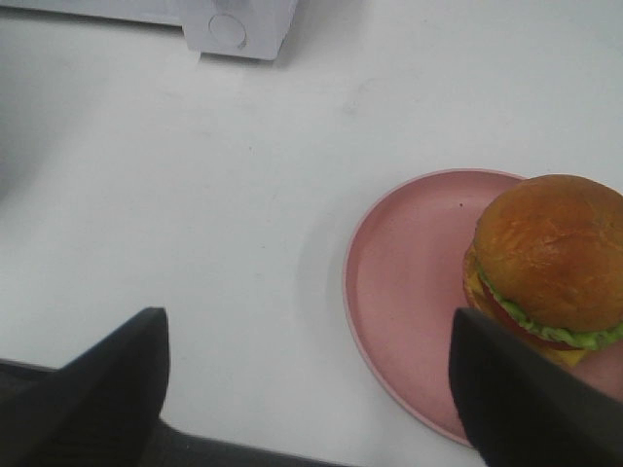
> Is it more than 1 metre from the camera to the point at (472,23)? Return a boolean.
False
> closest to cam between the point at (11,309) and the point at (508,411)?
The point at (508,411)
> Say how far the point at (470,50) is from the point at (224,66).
0.261 metres
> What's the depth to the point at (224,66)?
0.508 metres
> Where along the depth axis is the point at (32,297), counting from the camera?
0.375 metres
